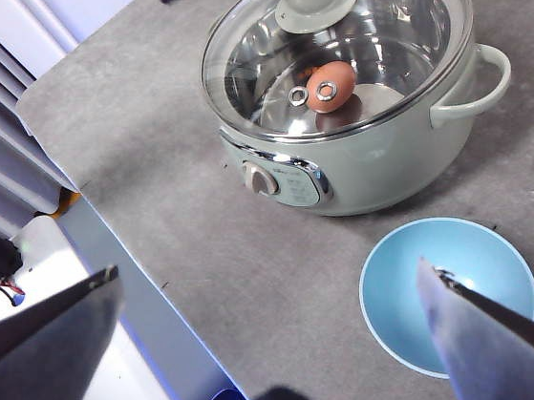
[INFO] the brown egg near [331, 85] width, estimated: 4.5 cm
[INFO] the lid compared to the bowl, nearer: the bowl
